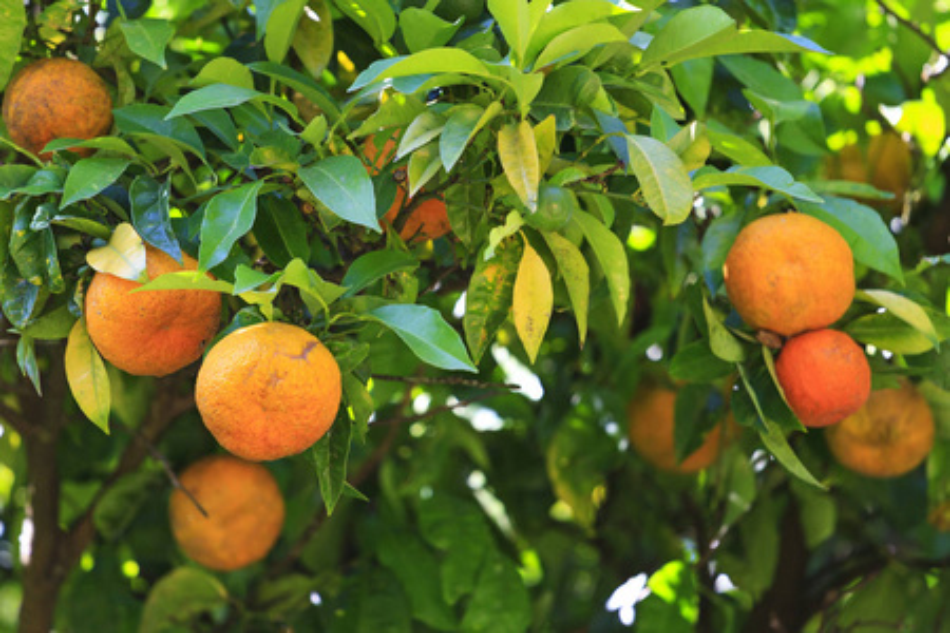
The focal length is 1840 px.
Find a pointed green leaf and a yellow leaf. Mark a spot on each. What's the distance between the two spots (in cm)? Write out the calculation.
Pointed green leaf: pixel (609, 260), depth ≈ 97.6 cm
Yellow leaf: pixel (533, 300), depth ≈ 96.0 cm
Gap in the image plane ≈ 4.6 cm
Depth gap = 97.6 - 96.0 = 1.6 cm
Straight-line distance = √(gap in the image plane² + depth gap²) = √(4.6² + 1.6²) = 4.9 cm
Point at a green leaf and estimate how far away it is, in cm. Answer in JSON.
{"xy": [423, 66], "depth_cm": 89.2}
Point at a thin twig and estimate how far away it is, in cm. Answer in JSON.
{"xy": [446, 380], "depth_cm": 108.7}
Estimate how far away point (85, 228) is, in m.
0.97
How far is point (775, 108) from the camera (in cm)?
115.6
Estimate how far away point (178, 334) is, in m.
0.97
